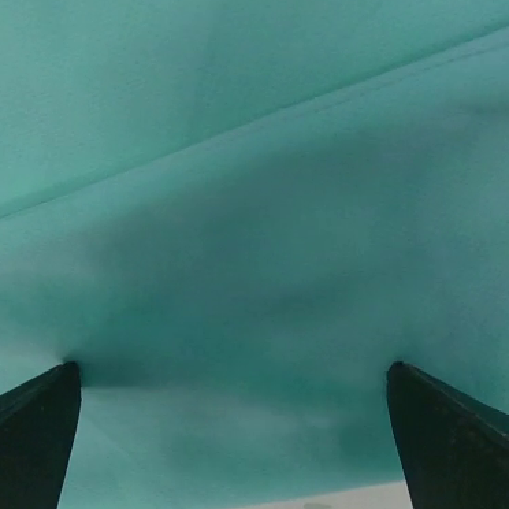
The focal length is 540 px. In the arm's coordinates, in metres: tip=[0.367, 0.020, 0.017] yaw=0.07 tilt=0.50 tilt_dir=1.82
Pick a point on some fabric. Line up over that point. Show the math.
Fabric: at (234, 194)
Going straight down, the gripper lands at: (234, 370)
Gap right in the picture ≈ 0.000 m
Gap up in the picture ≈ 0.050 m
Picture right, in the arm's axes = (cos(yaw), sin(yaw)) = (cos(0.07), sin(0.07)) = (0.998, 0.070)
Picture up, in the arm's axes = (-sin(yaw), cos(yaw)) = (-0.070, 0.998)
Move = gap right × picture right + gap up × picture up = 0.000 × (0.998, 0.070) + 0.050 × (-0.070, 0.998) = (-0.004, 0.050) m
Goal = tip + move = (0.367, 0.020) + (-0.004, 0.050) = (0.363, 0.070) m
Length of the move = √((-0.004)² + 0.050²) = 0.050 m
Lined up before the move (within 0.02 m)? 0.050 ≥ 0.02, so no
